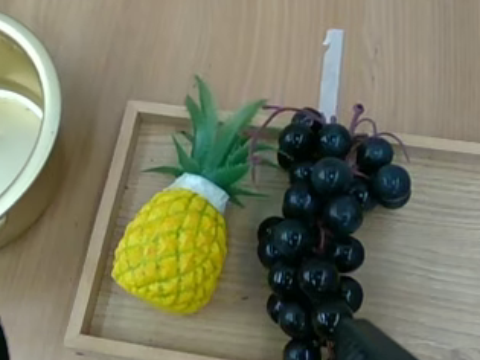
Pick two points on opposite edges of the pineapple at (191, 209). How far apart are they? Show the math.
True size ≈ 11.7 cm
Opposite edges: (151, 302), (234, 113)
Size in the image = sqrt((234 - 151)^2 + (302 - 113)^2) = 206 px
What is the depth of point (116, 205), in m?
0.365
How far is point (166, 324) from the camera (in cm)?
34.5
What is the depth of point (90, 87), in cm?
42.2
